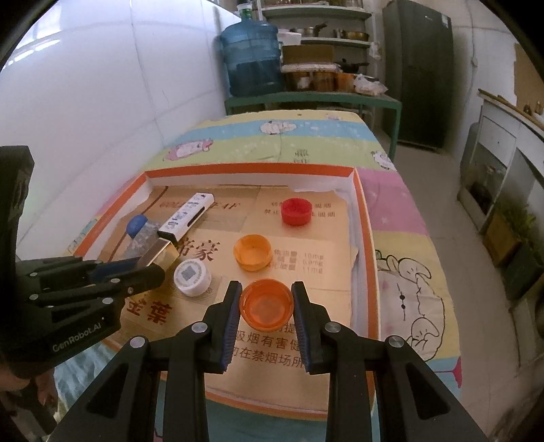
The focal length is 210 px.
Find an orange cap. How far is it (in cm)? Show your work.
Pixel: (267, 304)
Opposite edges: (266, 278), (266, 332)
Span in pixels = 332 - 278 = 54 px
True span: about 3.0 cm
Distance from the camera = focal length * true span / span in pixels = 210 * 3.0 / 54 = 11.7 cm
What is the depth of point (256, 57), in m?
0.69
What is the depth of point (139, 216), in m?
0.21
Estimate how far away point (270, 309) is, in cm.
11.3
